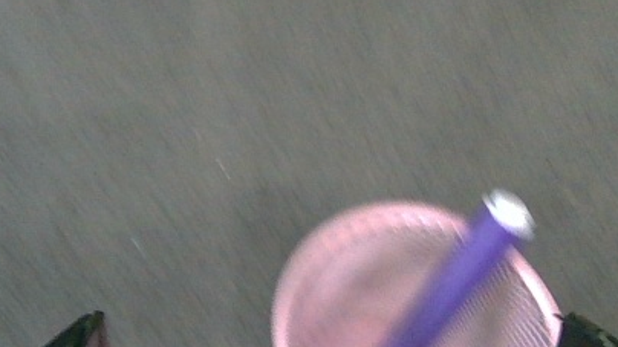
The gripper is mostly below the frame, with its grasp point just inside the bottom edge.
I need to move sideways to line up with the purple pen seen at (x=429, y=318), and the move is 4cm to the right.
Moving straight along its axis, the tool tip reaches the level of the purple pen seen at (x=429, y=318) after 7cm.
